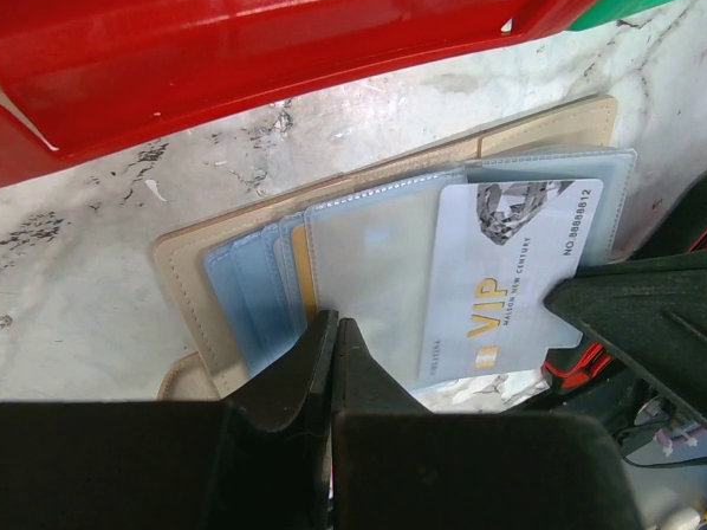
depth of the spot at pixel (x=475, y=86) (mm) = 140
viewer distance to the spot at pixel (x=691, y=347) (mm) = 157
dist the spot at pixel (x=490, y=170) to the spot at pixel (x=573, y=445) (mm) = 127
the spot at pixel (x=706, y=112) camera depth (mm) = 197
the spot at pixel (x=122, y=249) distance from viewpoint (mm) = 118
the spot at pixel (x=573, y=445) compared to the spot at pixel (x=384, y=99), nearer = spot at pixel (x=573, y=445)
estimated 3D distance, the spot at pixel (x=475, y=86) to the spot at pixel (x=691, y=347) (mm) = 115
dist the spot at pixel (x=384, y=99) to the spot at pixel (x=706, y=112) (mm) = 159
